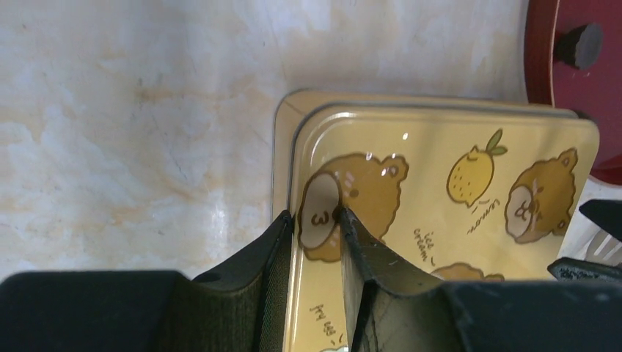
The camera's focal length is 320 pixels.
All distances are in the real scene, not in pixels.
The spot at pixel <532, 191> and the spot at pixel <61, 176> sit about 10.3 in from each other.
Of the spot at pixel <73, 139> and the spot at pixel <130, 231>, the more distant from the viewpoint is the spot at pixel <130, 231>.
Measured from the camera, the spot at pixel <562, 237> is 8.1 in away.
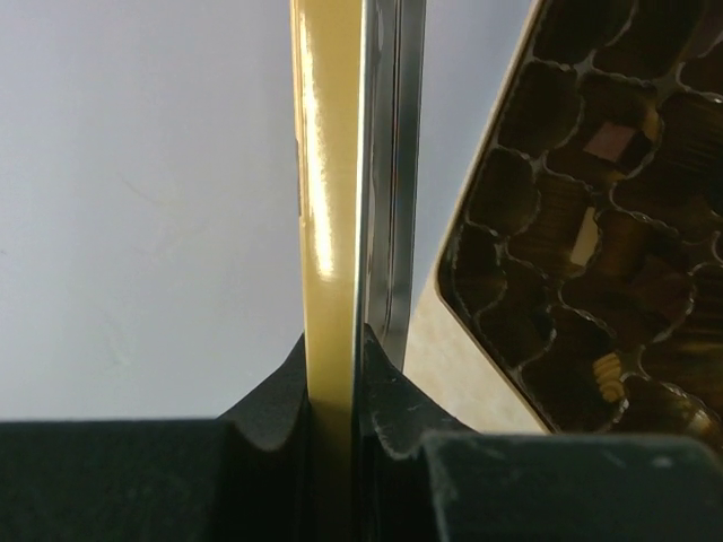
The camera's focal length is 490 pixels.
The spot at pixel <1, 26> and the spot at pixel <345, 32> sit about 13.1 in from each other.
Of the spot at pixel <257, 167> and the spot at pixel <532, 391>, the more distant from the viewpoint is the spot at pixel <257, 167>.
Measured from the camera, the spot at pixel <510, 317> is 9.6 in away.
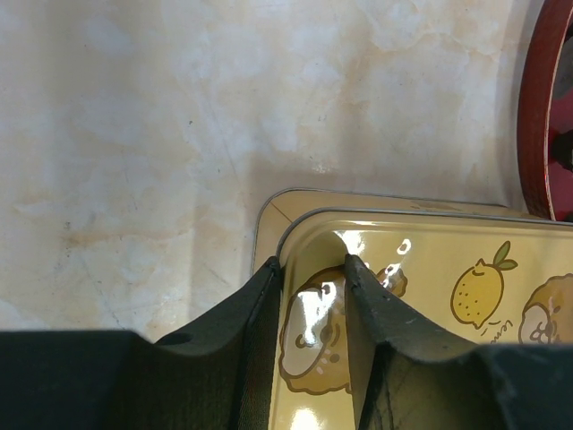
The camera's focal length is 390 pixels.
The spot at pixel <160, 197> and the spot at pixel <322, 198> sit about 2.9 in from each other.
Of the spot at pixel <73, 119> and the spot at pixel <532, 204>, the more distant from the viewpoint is the spot at pixel <532, 204>.
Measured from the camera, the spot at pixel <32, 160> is 6.4 in away.
